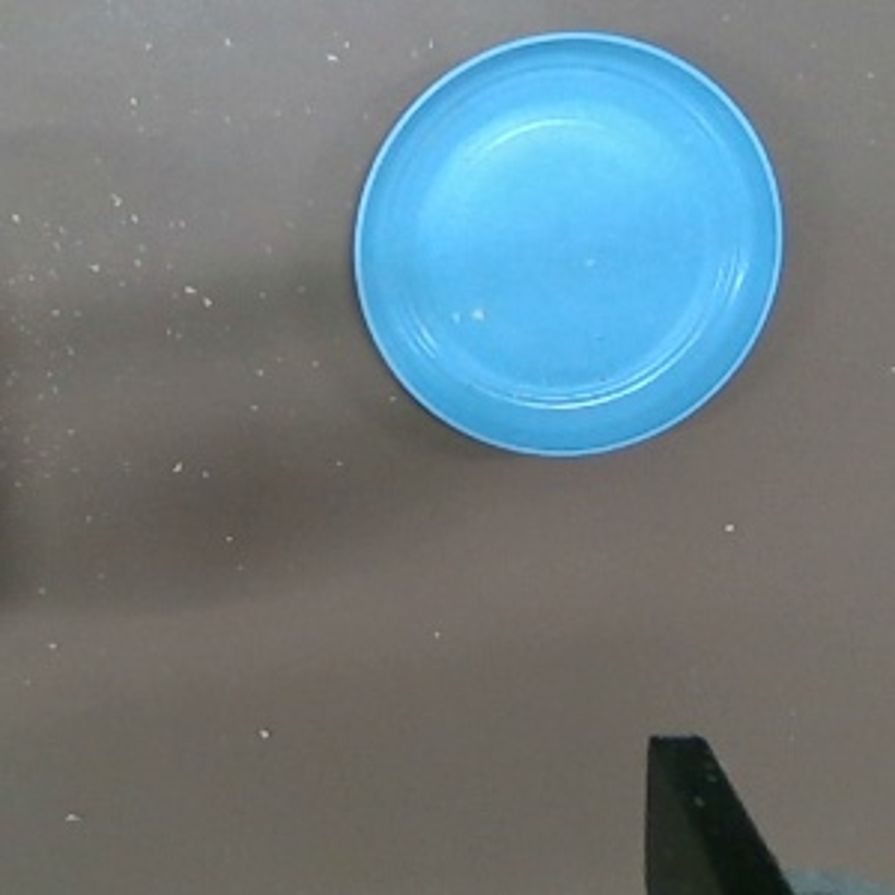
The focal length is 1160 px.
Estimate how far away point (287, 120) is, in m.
0.541
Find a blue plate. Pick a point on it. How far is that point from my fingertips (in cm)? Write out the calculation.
Where the fingertips would meet: at (310, 759), depth ≈ 16.4 cm
Blue plate: at (568, 243), depth ≈ 55.1 cm
Ahead = object depth - fingertip depth = 55.1 - 16.4 = 38.7 cm
Right of the fingertips ≈ 9.8 cm
Down from the fingertips ≈ -10.0 cm
Distance = √(ahead² + right² + down²) = √(38.7² + 9.8² + (-10.0)²) = 41.2 cm
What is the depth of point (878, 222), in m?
0.563
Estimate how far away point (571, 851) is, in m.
0.633
